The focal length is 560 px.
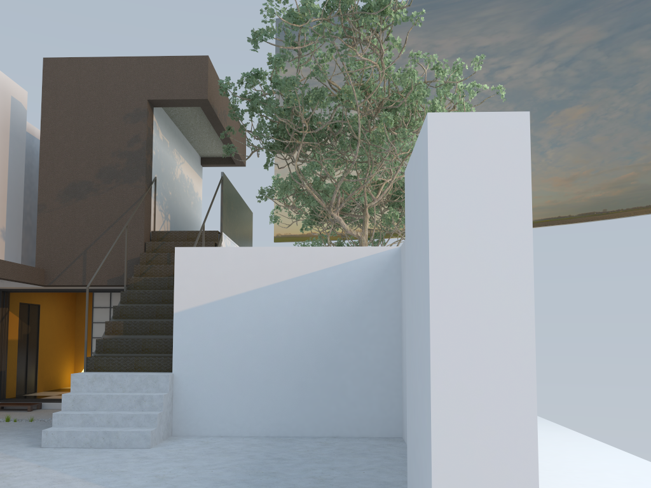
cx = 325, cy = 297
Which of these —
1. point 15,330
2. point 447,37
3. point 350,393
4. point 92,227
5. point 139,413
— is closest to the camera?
point 139,413

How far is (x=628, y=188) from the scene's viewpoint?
16.8 meters

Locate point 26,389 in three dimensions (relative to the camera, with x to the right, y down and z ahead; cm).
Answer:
(-559, 174, 1049)

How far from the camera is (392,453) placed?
564 centimetres

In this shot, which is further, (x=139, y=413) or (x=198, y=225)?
(x=198, y=225)

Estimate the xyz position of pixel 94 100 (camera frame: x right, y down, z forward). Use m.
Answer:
(-3.77, -3.20, 9.15)

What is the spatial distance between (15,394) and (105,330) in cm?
404

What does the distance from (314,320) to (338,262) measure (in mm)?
755

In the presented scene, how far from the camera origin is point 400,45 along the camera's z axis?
22.8ft

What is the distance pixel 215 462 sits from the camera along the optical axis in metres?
5.23

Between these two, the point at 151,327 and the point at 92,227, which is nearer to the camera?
the point at 151,327

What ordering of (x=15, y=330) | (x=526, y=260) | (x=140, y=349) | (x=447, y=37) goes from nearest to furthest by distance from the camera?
(x=526, y=260)
(x=140, y=349)
(x=15, y=330)
(x=447, y=37)

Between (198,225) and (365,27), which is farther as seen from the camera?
(198,225)

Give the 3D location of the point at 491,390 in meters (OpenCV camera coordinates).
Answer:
(0.76, 0.43, 2.59)

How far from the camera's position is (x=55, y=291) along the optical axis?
972cm

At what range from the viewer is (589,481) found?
7.46m

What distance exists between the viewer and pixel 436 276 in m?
2.64

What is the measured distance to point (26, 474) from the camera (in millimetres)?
4765

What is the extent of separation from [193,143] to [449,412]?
10.4 metres

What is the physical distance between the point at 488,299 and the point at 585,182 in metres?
17.1

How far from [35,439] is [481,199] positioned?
5.86m

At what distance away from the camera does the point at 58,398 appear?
9.67 m

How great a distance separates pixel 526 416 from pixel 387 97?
21.3ft
